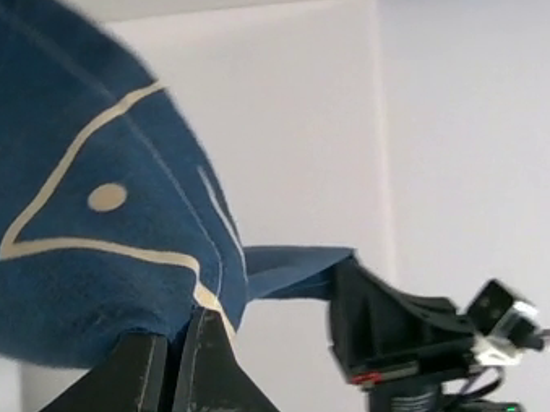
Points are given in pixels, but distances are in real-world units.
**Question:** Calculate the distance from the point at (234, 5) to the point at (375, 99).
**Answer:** About 251 mm.

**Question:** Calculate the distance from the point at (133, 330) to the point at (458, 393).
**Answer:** About 466 mm.

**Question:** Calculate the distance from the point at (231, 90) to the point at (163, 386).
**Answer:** About 905 mm.

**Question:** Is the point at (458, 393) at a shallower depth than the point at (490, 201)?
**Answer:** Yes.

